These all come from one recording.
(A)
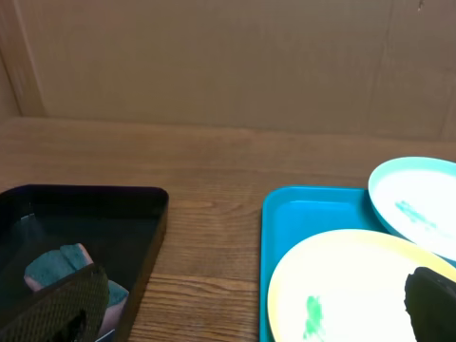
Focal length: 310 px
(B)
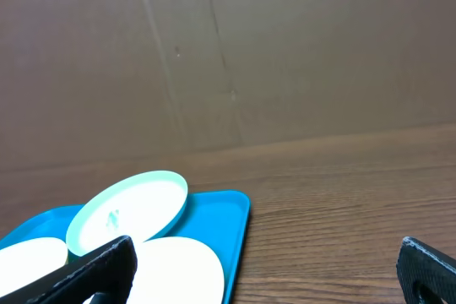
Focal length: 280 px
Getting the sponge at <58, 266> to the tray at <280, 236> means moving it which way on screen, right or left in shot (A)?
right
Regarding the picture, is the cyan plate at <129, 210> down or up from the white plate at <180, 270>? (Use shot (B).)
up
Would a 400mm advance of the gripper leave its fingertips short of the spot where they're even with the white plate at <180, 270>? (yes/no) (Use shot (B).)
no
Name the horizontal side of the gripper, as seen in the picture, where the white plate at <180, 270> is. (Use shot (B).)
left
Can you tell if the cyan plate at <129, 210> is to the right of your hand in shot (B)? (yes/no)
no
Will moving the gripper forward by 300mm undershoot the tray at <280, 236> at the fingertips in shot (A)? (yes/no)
no
